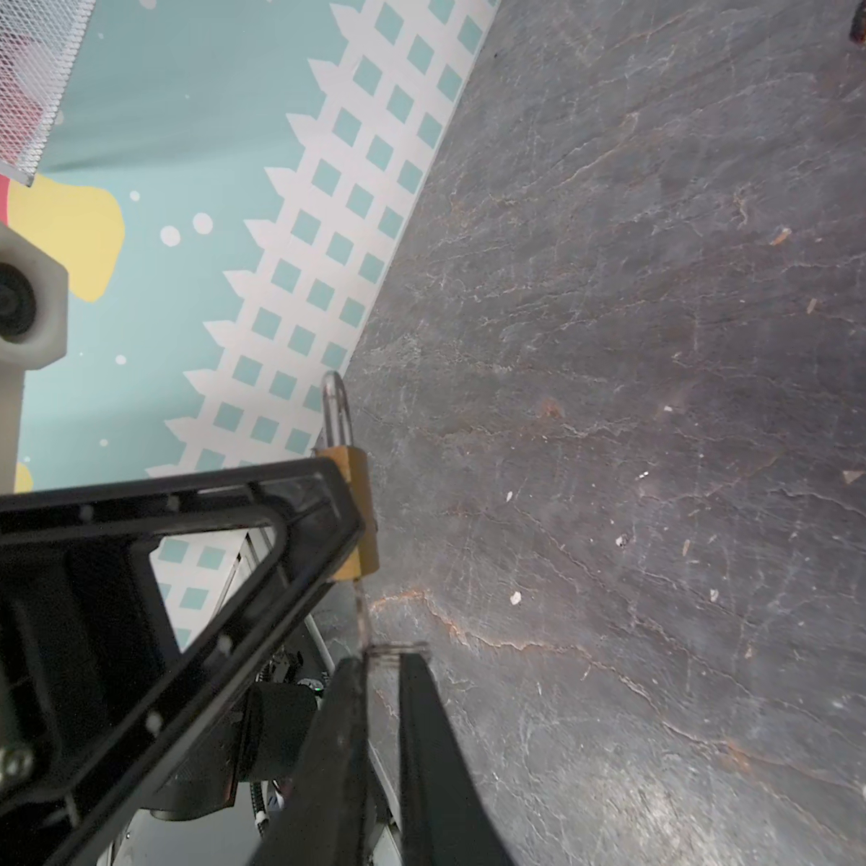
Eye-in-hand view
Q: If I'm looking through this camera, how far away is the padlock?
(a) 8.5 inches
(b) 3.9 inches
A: (b) 3.9 inches
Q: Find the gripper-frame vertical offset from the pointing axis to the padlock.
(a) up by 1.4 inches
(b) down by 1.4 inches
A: (a) up by 1.4 inches
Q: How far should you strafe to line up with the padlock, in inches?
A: left by 0.2 inches
